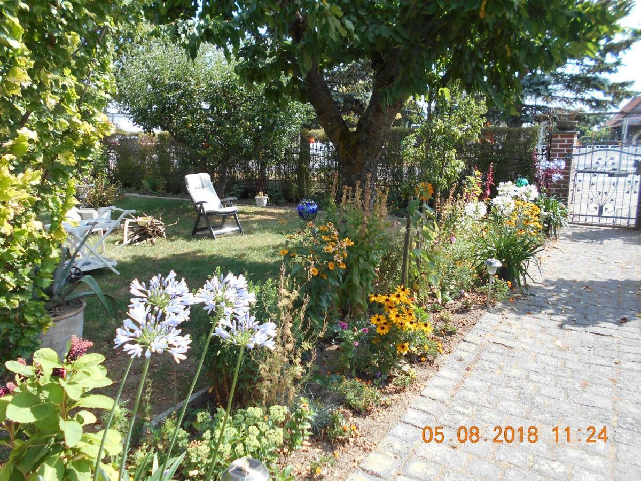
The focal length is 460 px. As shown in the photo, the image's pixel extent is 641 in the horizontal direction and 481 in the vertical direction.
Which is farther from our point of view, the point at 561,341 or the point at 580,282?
the point at 580,282

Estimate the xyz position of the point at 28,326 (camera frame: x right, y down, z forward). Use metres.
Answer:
(-1.71, 0.50, 2.67)

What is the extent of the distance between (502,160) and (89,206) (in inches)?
329

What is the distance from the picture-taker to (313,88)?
5.04 metres

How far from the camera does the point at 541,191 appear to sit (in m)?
8.49

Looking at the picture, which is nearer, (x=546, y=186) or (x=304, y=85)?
(x=304, y=85)

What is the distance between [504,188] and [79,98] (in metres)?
5.04

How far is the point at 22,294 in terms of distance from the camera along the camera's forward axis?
103 inches

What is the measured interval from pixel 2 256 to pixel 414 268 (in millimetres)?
3085

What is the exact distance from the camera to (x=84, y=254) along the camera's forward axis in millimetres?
5465

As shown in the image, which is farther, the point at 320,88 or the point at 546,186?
the point at 546,186

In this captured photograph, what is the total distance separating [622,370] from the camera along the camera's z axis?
3.27 m

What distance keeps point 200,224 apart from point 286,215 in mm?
2011

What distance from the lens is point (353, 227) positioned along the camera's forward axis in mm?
3625

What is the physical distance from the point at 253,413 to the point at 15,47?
204 cm

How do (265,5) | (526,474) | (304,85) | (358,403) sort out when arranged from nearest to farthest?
(526,474) → (358,403) → (265,5) → (304,85)

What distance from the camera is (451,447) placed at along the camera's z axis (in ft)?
8.00

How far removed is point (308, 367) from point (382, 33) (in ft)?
8.55

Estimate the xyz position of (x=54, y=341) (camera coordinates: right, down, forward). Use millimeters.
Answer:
(-1781, 677, 3059)

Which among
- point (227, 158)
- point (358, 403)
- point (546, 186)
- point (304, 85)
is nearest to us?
point (358, 403)

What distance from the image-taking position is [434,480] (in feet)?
7.14

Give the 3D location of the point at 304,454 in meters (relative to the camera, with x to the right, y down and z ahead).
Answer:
(-0.09, 1.11, 2.39)

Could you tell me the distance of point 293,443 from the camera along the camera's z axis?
2260mm
